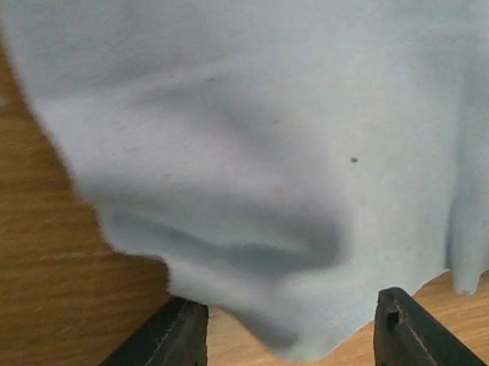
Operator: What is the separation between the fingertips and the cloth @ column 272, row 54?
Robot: 0.053 metres
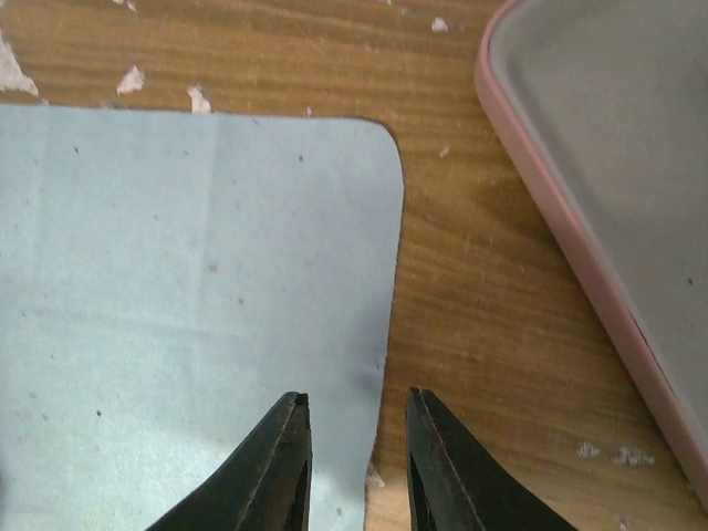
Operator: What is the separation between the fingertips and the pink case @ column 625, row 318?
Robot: 0.063 metres
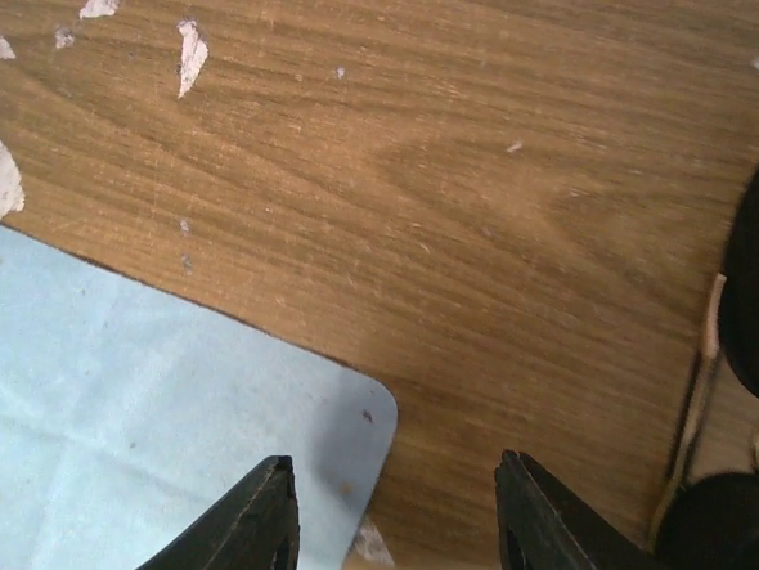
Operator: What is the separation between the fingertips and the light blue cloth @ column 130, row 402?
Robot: 0.064 metres
